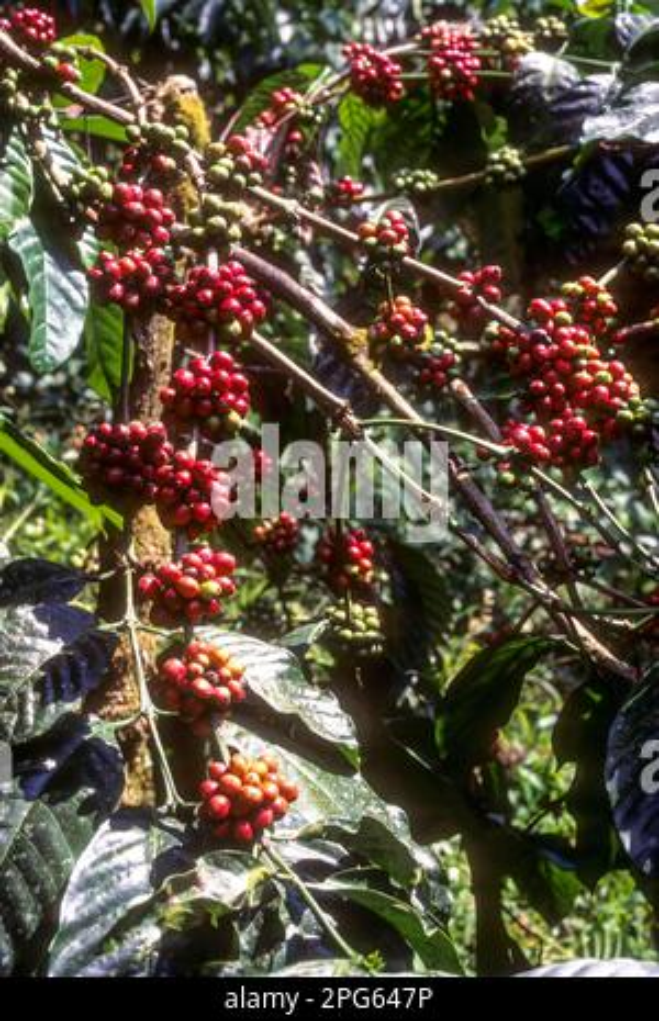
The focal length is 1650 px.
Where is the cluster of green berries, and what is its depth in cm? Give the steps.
Location: (354, 631)
Opposite edges: (328, 611), (383, 648)
Apparent span = √((383 - 328)² + (648 - 611)²) = 66 px
Physical span ≈ 4.3 cm
Distance from the camera = focal length · physical span / apparent span = 1650 · 4.3 / 66 = 107.5 cm
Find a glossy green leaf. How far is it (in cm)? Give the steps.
Location: (288, 690)
Opposite edges: (203, 629), (356, 747)
Apparent span = √((356 - 203)² + (747 - 629)²) = 193 px
Physical span ≈ 9.8 cm
Distance from the camera = focal length · physical span / apparent span = 1650 · 9.8 / 193 = 83.8 cm
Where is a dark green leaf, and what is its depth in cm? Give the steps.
Location: (589, 771)
Opposite edges: (587, 681), (592, 885)
Apparent span = √((592 - 587)² + (885 - 681)²) = 204 px
Physical span ≈ 12.5 cm
Distance from the camera = focal length · physical span / apparent span = 1650 · 12.5 / 204 = 101.1 cm
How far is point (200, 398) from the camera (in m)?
0.836
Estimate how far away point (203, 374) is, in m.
0.836
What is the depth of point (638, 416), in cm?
91.7
